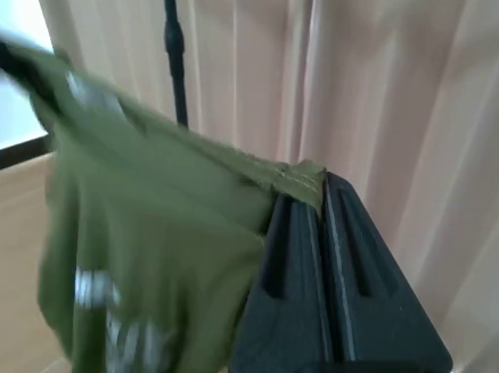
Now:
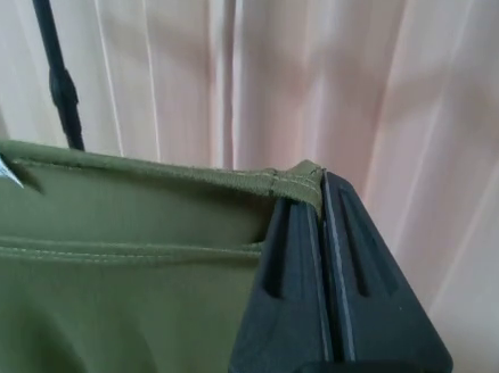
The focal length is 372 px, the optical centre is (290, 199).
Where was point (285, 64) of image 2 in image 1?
[359, 23]
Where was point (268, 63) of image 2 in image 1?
[343, 22]
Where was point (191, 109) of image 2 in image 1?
[268, 66]
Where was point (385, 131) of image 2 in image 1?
[448, 86]
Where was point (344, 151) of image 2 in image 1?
[408, 105]
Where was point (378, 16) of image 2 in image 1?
out of view
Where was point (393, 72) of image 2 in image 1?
[461, 29]
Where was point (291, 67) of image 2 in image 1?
[364, 26]
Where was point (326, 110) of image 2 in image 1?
[393, 67]
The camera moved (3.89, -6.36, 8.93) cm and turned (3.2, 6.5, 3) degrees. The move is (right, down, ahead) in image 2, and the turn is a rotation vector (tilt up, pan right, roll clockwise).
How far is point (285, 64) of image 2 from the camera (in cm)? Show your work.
Same point in image 1: (359, 23)
Lens distortion: small
With the camera's turn undone = (359, 23) rotated by (-3.2, -6.5, -3) degrees = (307, 48)
Shift in x = 307 − 285 = 22 px
Pixels from centre = 307 − 290 = 17 px
Depth = (focal length × move right − pixels from centre × move ahead) / shift = (372 × 3.89 − 17 × 8.93) / 22 = (1447.08 − 151.81) / 22 = 1295.27 / 22 = 58.9 cm
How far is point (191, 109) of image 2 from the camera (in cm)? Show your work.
Same point in image 1: (268, 66)
Lens distortion: small
With the camera's turn undone = (268, 66) rotated by (-3.2, -6.5, -3) degrees = (220, 90)
Shift in x = 220 − 191 = 29 px
Pixels from centre = 220 − 290 = -70 px
Depth = (focal length × move right − pixels from centre × move ahead) / shift = (372 × 3.89 − (-70) × 8.93) / 29 = (1447.08 − (-625.1)) / 29 = 2072.18 / 29 = 71.5 cm
